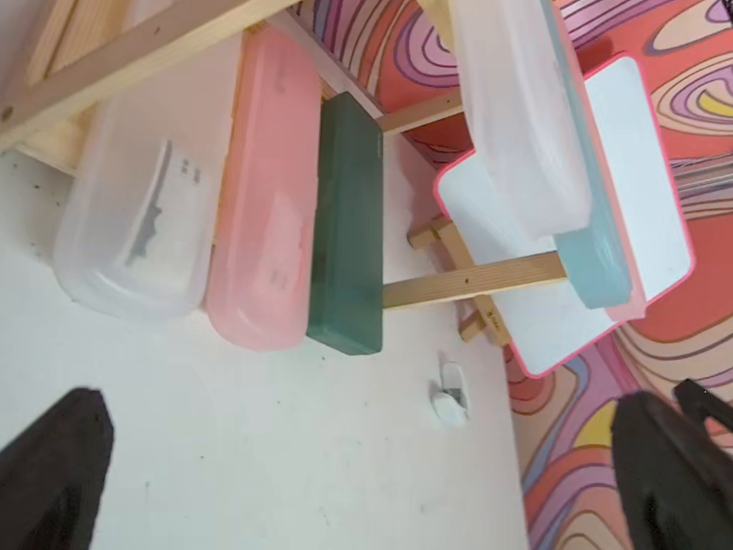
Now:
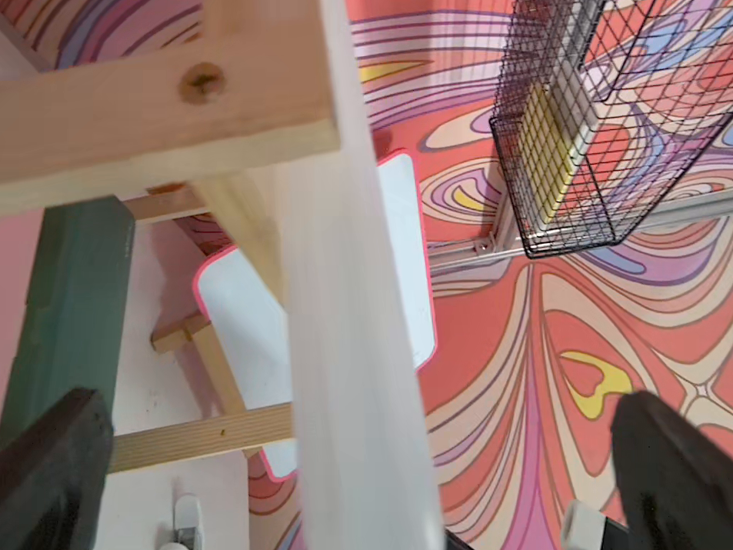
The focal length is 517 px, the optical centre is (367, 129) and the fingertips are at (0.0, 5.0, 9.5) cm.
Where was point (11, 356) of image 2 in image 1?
[314, 208]
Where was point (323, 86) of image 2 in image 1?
out of view
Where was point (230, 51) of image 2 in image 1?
out of view
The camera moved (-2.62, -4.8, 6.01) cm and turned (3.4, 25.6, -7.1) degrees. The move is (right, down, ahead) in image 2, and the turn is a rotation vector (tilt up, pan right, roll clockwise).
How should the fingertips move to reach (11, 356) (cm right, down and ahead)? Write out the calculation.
In image 1: (314, 208)
Lens distortion: small
With the camera's turn undone = (314, 208) rotated by (-3.4, -25.6, 7.1) degrees = (35, 232)
Disparity in y = 232 - 356 = -124 px
Pixels from centre = 232 - 129 = 103 px
Depth = (focal length * move down - pixels from centre * move ahead) / disparity = (517 * (-4.8) - 103 * 6.01) / (-124) = (-2481.6 - 619.03) / (-124) = -3100.63 / (-124) = 25.0 cm
Right of the camera ≈ -17.3 cm
Down from the camera ≈ 10.3 cm
Offset = (right, down, depth) - fingertips = (-17.3, 10.3, 25.0) - (0.0, 5.0, 9.5) = (-17.3, 5.3, 15.5) cm
If I closed now, would that point be between the fingertips? no
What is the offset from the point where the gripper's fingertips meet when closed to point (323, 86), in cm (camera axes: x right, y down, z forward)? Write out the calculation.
In image 1: out of view, so can't triangulate
Depth ≈ 7.6 cm
Right of the camera = (x - centre x) * depth / focal length = (323 - 367) * 7.6 / 517 = -0.6 cm
Down from the camera = (y - centre y) * depth / focal length = (86 - 129) * 7.6 / 517 = -0.6 cm
Offset = (right, down, depth) - fingertips = (-0.6, -0.6, 7.6) - (0.0, 5.0, 9.5) = (-0.6, -5.6, -1.9) cm
If I closed now, would that point be between the fingertips? no
